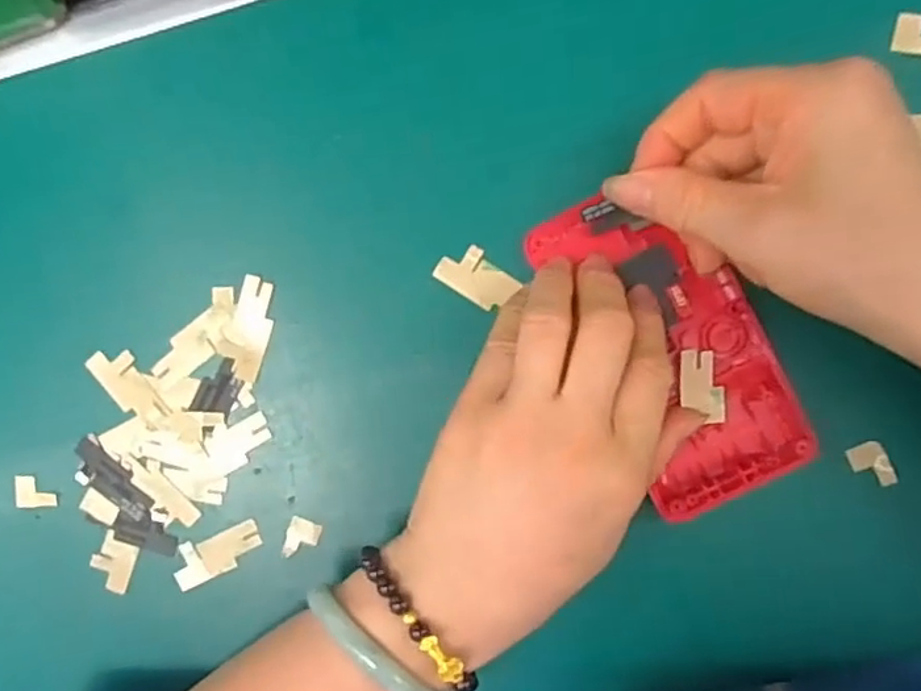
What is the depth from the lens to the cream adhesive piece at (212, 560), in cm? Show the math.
Edges: (173, 574), (260, 534)
Physical size parallel to the image plane: about 3.9 cm
Apparent size = sqrt((260 - 173)^2 + (574 - 534)^2) = 96 px
Focal length: about 770 px
Depth = focal length * physical size / apparent size = 770 * 3.9 / 96 = 31.3 cm
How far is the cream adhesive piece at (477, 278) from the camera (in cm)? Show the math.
Edges: (441, 258), (507, 302)
Physical size parallel to the image plane: about 3.1 cm
Apparent size = sqrt((507 - 441)^2 + (302 - 258)^2) = 79 px
Depth = focal length * physical size / apparent size = 770 * 3.1 / 79 = 30.2 cm
